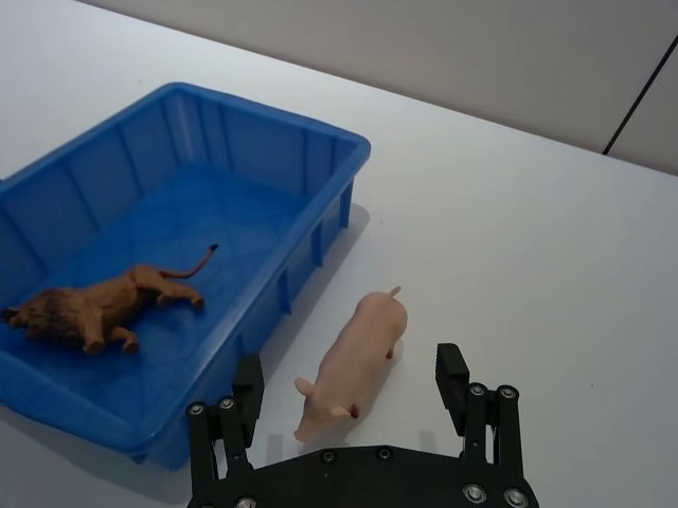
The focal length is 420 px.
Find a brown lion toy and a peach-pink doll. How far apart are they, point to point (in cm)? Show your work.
Brown lion toy: pixel (88, 303), depth ≈ 23.6 cm
Peach-pink doll: pixel (357, 352), depth ≈ 21.6 cm
Difference in the image plane ≈ 15.4 cm
Depth difference = 23.6 − 21.6 = 2.0 cm
Total distance = √(difference in the image plane² + depth difference²) = √(15.4² + 2.0²) = 15.5 cm
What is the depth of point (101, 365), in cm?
24.3
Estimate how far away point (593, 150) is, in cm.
45.2
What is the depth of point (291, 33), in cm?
51.5
